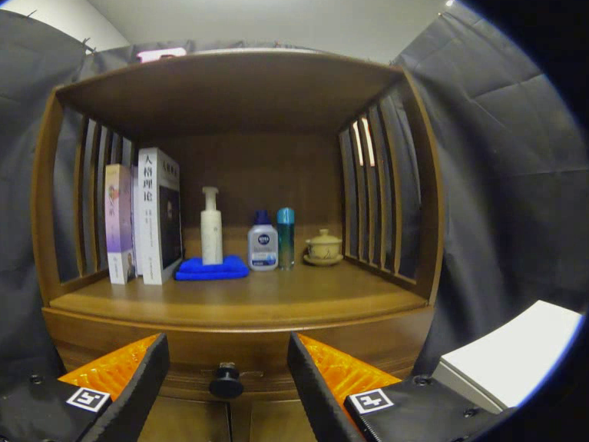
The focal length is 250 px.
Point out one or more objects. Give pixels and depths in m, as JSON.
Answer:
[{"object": "dark knob", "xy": [226, 382], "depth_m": 0.193}]

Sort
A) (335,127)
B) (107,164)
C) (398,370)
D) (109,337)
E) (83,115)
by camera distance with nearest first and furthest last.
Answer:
(109,337) → (398,370) → (83,115) → (107,164) → (335,127)

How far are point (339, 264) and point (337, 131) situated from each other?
370 millimetres

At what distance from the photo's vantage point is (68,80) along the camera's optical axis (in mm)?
663

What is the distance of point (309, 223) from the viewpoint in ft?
2.03

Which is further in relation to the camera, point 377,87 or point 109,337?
point 377,87

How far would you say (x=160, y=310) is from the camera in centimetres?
25.4

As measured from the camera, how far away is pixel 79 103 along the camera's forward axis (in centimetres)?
26.4

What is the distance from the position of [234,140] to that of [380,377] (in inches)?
24.47

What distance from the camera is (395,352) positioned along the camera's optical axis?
0.856 ft

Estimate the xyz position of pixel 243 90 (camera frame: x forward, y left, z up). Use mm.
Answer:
(371, 73, 258)

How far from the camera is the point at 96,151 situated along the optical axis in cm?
35.5

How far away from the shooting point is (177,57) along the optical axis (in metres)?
0.25

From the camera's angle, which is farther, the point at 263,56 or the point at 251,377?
the point at 263,56

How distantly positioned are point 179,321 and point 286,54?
1.362 ft

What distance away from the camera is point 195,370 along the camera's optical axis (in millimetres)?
218

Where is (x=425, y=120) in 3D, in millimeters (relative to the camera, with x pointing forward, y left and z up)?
(301, -200, 166)

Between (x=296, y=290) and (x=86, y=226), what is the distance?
400 millimetres
